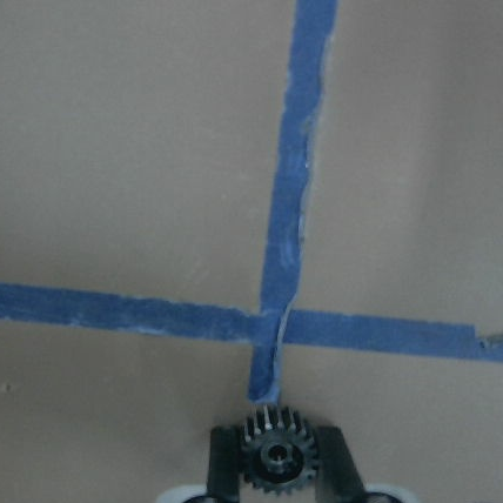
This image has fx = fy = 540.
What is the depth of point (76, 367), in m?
0.149
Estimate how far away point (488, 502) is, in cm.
16.1
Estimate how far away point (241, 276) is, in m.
0.145
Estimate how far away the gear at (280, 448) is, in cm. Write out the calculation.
Physical size ≈ 1.9 cm
Endpoints: (243, 453), (315, 445)
Apparent size = √((315 − 243)² + (453 − 445)²) = 72 px
Distance = focal length × physical size ÷ apparent size = 540 × 1.9 ÷ 72 = 14.2 cm
